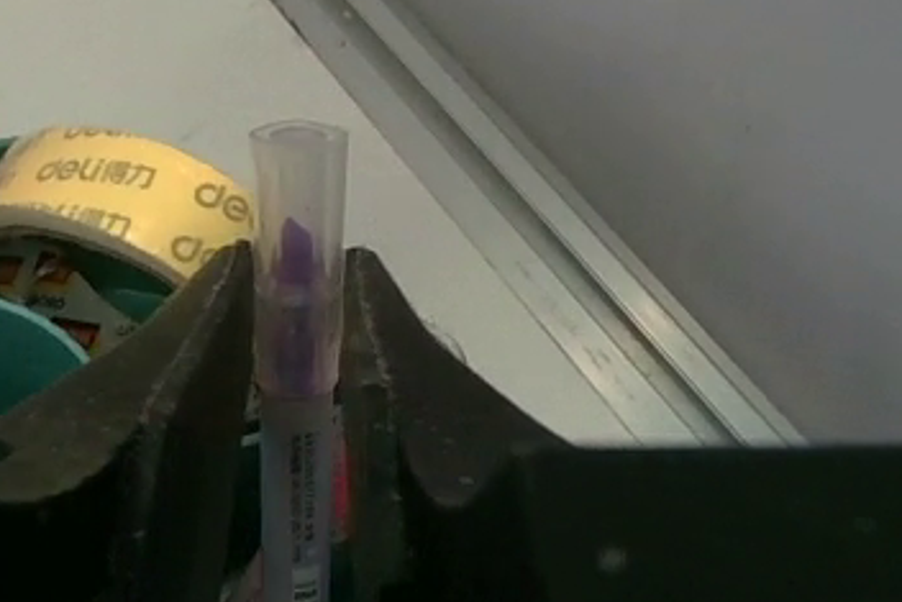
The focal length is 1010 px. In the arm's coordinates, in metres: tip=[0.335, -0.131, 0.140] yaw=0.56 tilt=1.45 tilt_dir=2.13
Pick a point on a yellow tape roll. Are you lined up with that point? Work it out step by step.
Yellow tape roll: pixel (106, 206)
Where the gripper would land if lowered vertically: (294, 275)
Offset right in the image: about -0.029 m
Offset up in the image: about 0.011 m
Image right, in the arm's axes = (cos(yaw), sin(yaw)) = (cos(0.56), sin(0.56)) = (0.847, 0.531)
Image up, in the arm's axes = (-sin(yaw), cos(yaw)) = (-0.531, 0.847)
Move = offset right * image right + offset up * image up = -0.029 * (0.847, 0.531) + 0.011 * (-0.531, 0.847) = (-0.030, -0.006) m
New position = tip + move = (0.335, -0.131) + (-0.030, -0.006) = (0.305, -0.137) m
Distance to move = sqrt((-0.030)^2 + (-0.006)^2) = 0.031 m
Lined up (within 0.02 m)? 0.031 >= 0.02, so no
